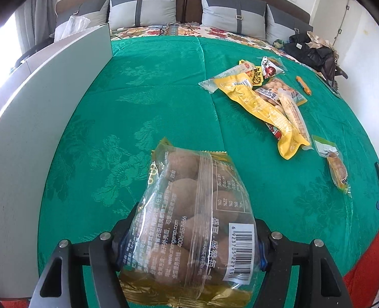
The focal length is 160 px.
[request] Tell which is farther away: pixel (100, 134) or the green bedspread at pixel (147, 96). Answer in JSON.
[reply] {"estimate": "green bedspread at pixel (147, 96)"}
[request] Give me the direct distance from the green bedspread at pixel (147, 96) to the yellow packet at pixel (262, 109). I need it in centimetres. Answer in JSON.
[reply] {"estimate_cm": 16.7}
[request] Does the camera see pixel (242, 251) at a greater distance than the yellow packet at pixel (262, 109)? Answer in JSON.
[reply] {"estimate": false}
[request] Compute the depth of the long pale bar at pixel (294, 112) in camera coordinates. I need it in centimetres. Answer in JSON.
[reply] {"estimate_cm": 19.3}
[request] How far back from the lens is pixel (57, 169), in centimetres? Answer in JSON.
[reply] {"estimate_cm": 13.9}
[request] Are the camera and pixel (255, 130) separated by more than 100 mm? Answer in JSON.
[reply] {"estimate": true}
